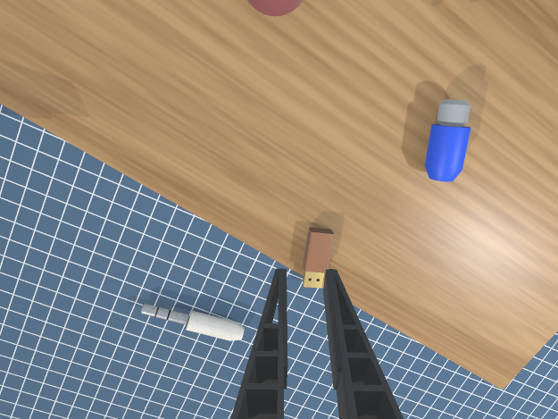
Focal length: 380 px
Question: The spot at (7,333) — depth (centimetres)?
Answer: 23.9 centimetres

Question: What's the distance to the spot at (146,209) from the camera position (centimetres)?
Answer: 22.3 centimetres

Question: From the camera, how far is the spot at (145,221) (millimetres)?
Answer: 225 millimetres

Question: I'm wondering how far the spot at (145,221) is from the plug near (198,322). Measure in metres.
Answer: 0.071 metres

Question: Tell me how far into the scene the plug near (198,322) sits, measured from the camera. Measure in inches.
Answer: 9.3 inches

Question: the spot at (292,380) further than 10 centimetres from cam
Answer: yes

